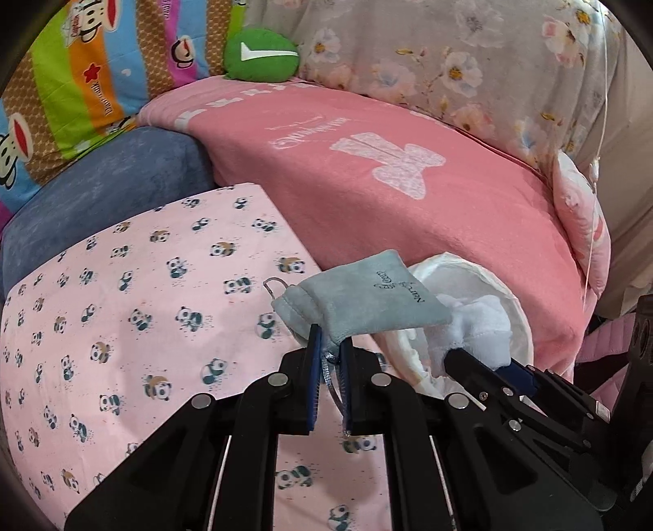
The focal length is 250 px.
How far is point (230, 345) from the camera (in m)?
0.242
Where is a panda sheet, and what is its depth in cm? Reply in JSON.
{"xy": [150, 314], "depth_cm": 24.0}
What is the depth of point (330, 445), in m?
0.195
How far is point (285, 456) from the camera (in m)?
0.182
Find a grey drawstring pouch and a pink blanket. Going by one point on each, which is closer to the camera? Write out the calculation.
Grey drawstring pouch: pixel (370, 295), depth ≈ 12.3 cm
Pink blanket: pixel (361, 176), depth ≈ 41.1 cm
Compare the depths: 12.3 < 41.1
Closer to the camera: grey drawstring pouch
